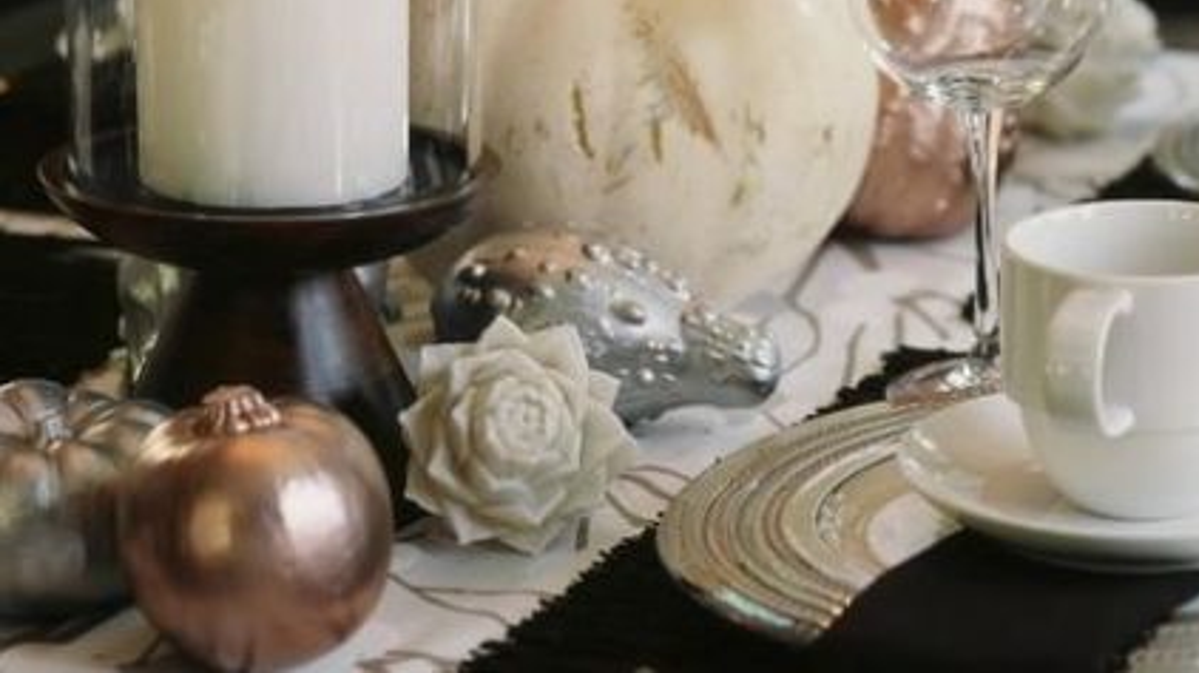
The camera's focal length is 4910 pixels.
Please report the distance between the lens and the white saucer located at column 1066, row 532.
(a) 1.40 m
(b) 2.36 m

a

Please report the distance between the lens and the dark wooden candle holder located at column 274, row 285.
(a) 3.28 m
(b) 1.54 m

b

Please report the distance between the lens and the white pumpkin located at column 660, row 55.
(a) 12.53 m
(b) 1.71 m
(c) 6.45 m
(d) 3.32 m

b

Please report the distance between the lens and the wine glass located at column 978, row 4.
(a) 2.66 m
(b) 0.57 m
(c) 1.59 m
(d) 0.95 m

c

